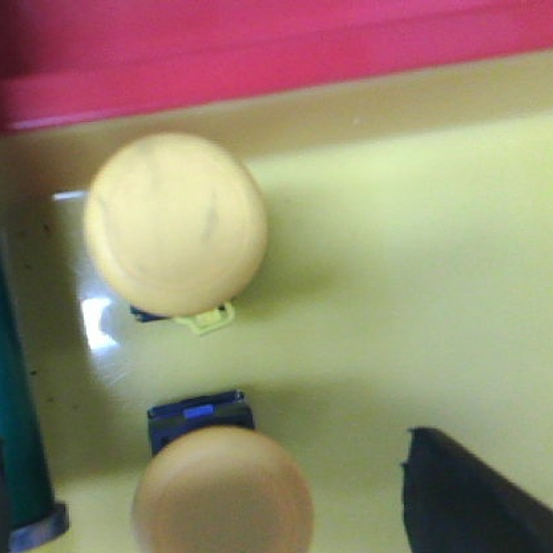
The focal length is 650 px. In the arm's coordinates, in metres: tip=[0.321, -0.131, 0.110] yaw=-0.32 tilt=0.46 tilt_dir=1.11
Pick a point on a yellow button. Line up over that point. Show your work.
Yellow button: pixel (176, 216)
Spot straight below the gripper: (216, 467)
Offset right in the image ≈ -0.007 m
Offset up in the image ≈ 0.051 m
Image right, in the arm's axes = (cos(yaw), sin(yaw)) = (cos(-0.32), sin(-0.32)) = (0.949, -0.315)
Image up, in the arm's axes = (-sin(yaw), cos(yaw)) = (0.315, 0.949)
Move = offset right × image right + offset up × image up = -0.007 × (0.949, -0.315) + 0.051 × (0.315, 0.949) = (0.009, 0.051) m
Target = tip + move = (0.321, -0.131) + (0.009, 0.051) = (0.330, -0.080) m
Distance to move = √(0.009² + 0.051²) = 0.052 m
Lined up already (within 0.02 m)? 0.052 ≥ 0.02, so no
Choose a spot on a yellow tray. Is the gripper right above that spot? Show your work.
Yellow tray: pixel (444, 285)
Spot straight below the gripper: (216, 467)
Offset right in the image ≈ 0.082 m
Offset up in the image ≈ 0.045 m
Image right, in the arm's axes = (cos(yaw), sin(yaw)) = (cos(-0.32), sin(-0.32)) = (0.949, -0.315)
Image up, in the arm's axes = (-sin(yaw), cos(yaw)) = (0.315, 0.949)
Move = offset right × image right + offset up × image up = 0.082 × (0.949, -0.315) + 0.045 × (0.315, 0.949) = (0.092, 0.017) m
Target = tip + move = (0.321, -0.131) + (0.092, 0.017) = (0.413, -0.114) m
Distance to move = √(0.092² + 0.017²) = 0.094 m
Lined up (within 0.02 m)? 0.094 ≥ 0.02, so no
